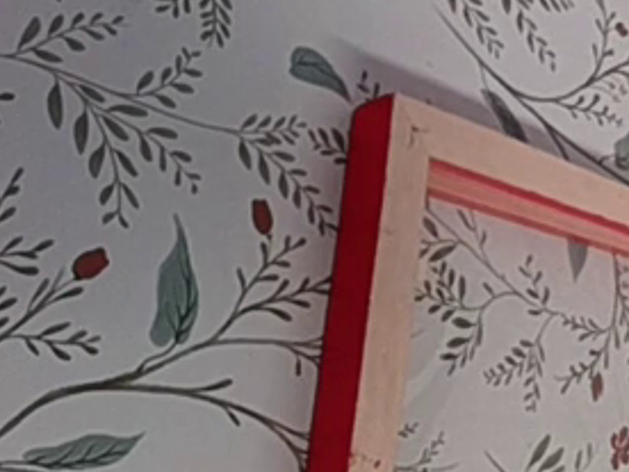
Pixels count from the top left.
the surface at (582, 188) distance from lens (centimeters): 26
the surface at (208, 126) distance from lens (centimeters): 21
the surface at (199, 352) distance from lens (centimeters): 20
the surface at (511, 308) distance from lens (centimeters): 26
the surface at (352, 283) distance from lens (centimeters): 21
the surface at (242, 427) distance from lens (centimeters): 20
